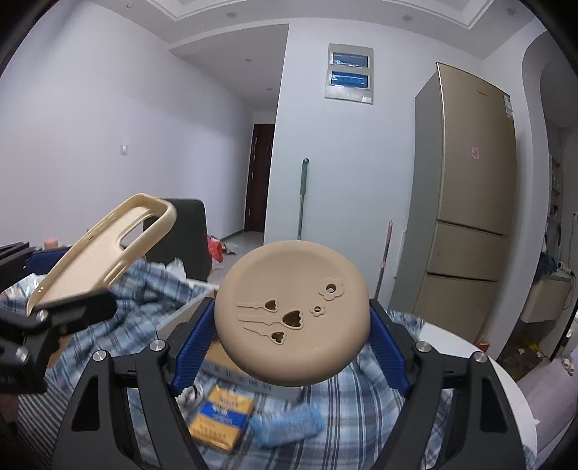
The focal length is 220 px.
closest to cam between pixel (243, 409) and pixel (429, 124)? Tell me briefly. Going with pixel (243, 409).
Work out how far pixel (294, 98) is from pixel (271, 407). Tell me briefly. They're about 1.607 m apart.
From this vantage point, how far off is pixel (288, 129)? Tell me briefly. Around 1.361 m.
what is distance of pixel (294, 98) to the camera
Tell me briefly. Depth: 1.300 m.
Checking: how far is pixel (243, 409) from pixel (460, 159)? Tell me briefly. They're about 1.151 m apart.
When you look at this photo, can you tell me which of the two, pixel (169, 131) or pixel (271, 407), is positioned farther away from the camera that took it? Tell me briefly. The more distant is pixel (169, 131).
